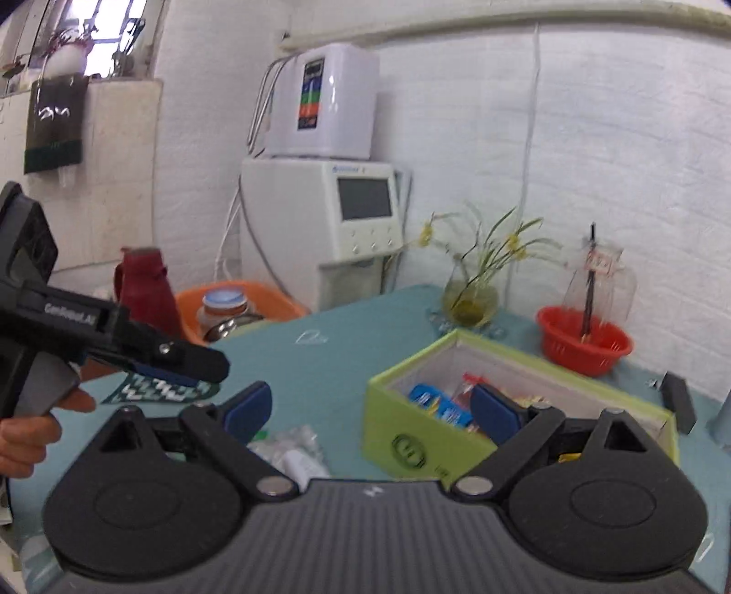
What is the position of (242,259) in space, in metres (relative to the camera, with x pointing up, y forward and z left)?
(0.141, 0.990, 0.421)

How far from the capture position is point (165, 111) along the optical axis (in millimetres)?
714

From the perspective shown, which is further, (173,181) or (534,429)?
(173,181)

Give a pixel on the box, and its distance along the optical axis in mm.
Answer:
[411,439], 263 mm

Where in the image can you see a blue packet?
(437, 405)

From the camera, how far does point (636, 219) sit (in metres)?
0.478

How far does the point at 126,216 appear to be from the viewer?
2.459 feet

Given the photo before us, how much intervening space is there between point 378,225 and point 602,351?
0.548 meters

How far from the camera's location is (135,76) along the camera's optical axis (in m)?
0.598

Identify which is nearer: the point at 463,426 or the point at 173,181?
the point at 463,426

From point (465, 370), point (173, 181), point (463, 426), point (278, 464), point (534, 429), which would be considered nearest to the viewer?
point (534, 429)

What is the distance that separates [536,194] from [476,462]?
0.570m

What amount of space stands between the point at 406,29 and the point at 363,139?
0.342 metres

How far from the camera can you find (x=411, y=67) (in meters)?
0.714

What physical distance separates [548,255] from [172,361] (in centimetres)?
66.1

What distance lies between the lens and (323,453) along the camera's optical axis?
12.27 inches

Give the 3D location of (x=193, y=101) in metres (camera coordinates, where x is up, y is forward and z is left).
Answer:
(0.600, 0.761, 0.545)

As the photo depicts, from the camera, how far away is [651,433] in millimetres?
254

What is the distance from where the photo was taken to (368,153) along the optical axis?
2.522ft
